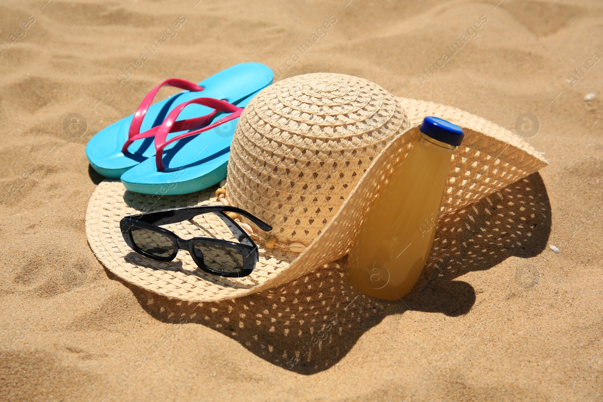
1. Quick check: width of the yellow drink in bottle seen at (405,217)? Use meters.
approximately 0.056 m
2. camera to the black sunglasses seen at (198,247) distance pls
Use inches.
approximately 19.3 in
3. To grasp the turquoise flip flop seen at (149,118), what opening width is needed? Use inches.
approximately 3.6 in
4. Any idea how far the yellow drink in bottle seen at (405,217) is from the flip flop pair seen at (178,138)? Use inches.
approximately 10.7 in
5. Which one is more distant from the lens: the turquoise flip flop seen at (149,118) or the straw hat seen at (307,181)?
the turquoise flip flop
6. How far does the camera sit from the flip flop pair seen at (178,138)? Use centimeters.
approximately 59.9 cm
